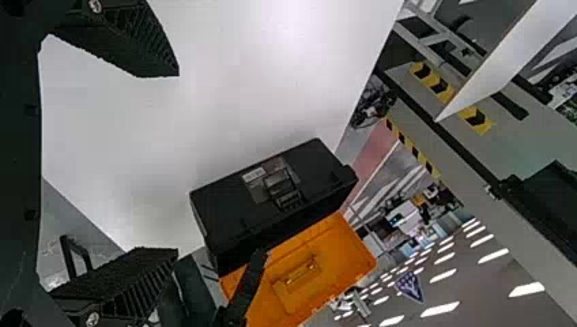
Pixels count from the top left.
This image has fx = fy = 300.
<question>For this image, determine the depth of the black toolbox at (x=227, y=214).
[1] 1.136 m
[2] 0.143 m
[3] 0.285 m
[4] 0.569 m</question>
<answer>4</answer>
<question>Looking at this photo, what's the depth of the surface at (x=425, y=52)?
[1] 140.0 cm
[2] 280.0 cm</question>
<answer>1</answer>
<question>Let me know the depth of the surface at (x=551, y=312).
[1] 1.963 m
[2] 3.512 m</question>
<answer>2</answer>
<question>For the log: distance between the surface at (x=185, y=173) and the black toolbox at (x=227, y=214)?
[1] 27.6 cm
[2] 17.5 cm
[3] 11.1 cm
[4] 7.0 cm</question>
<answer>3</answer>
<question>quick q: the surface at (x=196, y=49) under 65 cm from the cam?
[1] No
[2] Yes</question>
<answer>2</answer>
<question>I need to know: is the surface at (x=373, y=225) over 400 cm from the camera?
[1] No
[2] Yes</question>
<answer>2</answer>
